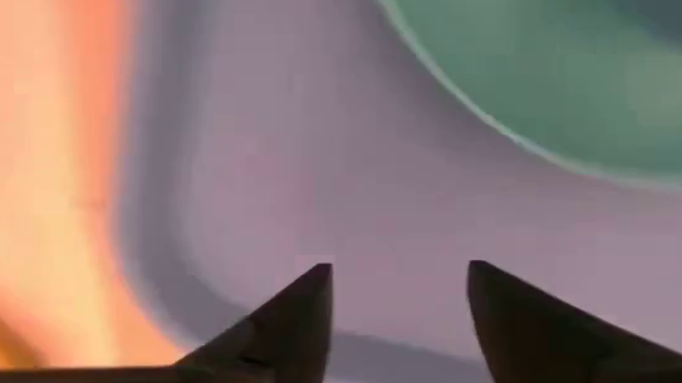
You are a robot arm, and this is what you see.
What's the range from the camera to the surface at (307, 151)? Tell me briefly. In camera coordinates, the surface at (307, 151) has a depth of 17.9 centimeters.
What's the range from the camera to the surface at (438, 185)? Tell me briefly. In camera coordinates, the surface at (438, 185) has a depth of 18.3 centimeters.
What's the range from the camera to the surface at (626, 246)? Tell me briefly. In camera coordinates, the surface at (626, 246) has a depth of 18.8 centimeters.
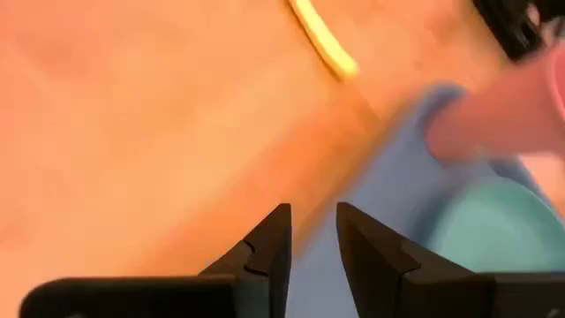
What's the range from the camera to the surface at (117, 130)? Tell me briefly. In camera coordinates, the surface at (117, 130) has a depth of 17.0 centimeters.
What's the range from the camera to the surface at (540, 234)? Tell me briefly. In camera coordinates, the surface at (540, 234) has a depth of 30.0 centimeters.
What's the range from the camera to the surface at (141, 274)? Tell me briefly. In camera coordinates, the surface at (141, 274) has a depth of 16.0 centimeters.
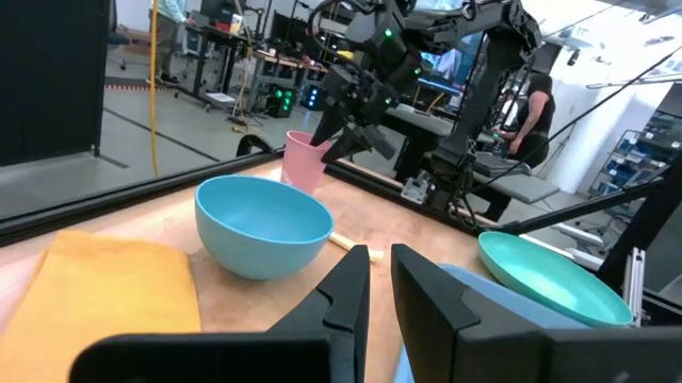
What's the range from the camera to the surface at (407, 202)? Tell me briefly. In camera coordinates, the surface at (407, 202) has a depth of 76.9 centimeters.
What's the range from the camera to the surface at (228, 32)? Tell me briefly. In camera coordinates, the surface at (228, 32) has a depth of 380.5 centimeters.
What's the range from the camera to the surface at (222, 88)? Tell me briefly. In camera coordinates, the surface at (222, 88) has a depth of 423.7 centimeters.
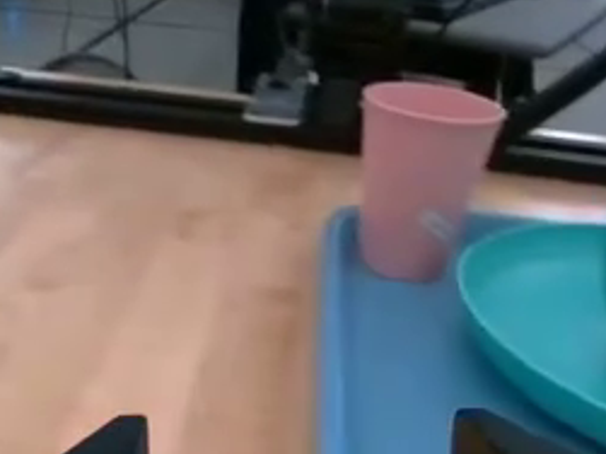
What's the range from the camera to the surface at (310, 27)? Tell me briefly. In camera coordinates, the surface at (310, 27) has a depth of 71.5 centimeters.
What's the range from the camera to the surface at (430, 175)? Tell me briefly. In camera coordinates, the surface at (430, 175) has a depth of 48.2 centimeters.
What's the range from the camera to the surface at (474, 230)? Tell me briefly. In camera coordinates, the surface at (474, 230) has a depth of 59.3 centimeters.
